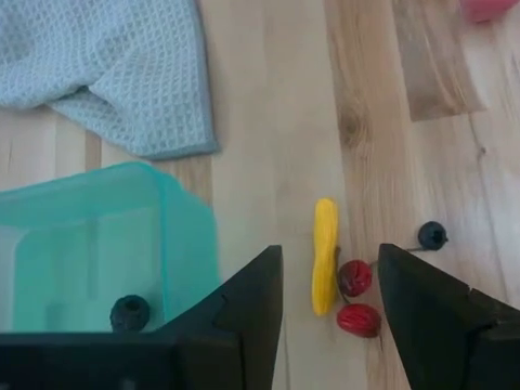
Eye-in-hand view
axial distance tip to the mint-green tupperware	0.126 m.
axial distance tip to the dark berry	0.072 m.
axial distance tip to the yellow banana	0.078 m.
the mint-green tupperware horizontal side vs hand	Left.
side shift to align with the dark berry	Right: 0.062 m.
